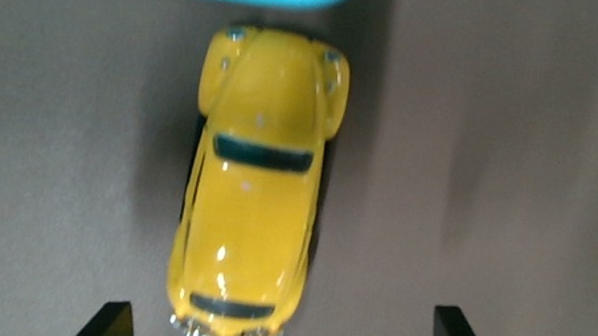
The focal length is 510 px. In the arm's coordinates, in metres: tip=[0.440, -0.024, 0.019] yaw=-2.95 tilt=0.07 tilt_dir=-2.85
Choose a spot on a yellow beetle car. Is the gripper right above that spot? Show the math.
Yellow beetle car: pixel (273, 87)
Spot straight below the gripper: (288, 314)
Offset right in the image ≈ -0.004 m
Offset up in the image ≈ 0.073 m
Image right, in the arm's axes = (cos(yaw), sin(yaw)) = (cos(-2.95), sin(-2.95)) = (-0.982, -0.190)
Image up, in the arm's axes = (-sin(yaw), cos(yaw)) = (0.190, -0.982)
Move = offset right × image right + offset up × image up = -0.004 × (-0.982, -0.190) + 0.073 × (0.190, -0.982) = (0.018, -0.071) m
Goal = tip + move = (0.440, -0.024) + (0.018, -0.071) = (0.458, -0.095) m
Length of the move = √(0.018² + (-0.071)²) = 0.073 m
Lined up (within 0.02 m)? 0.073 ≥ 0.02, so no
